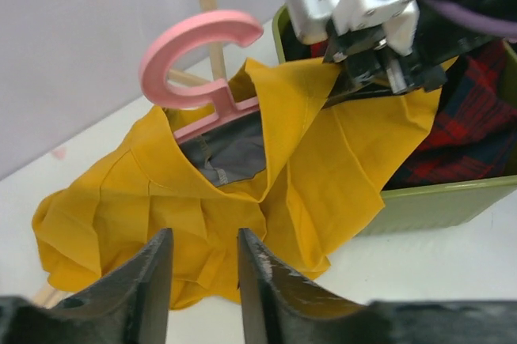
- Is the pixel column number of the yellow cloth at pixel (x=338, y=148) higher than that of the image's centre column?
- Yes.
- Want the yellow cloth at pixel (x=338, y=148) closer to the image centre? Push it from which side, right or left?
- Right.
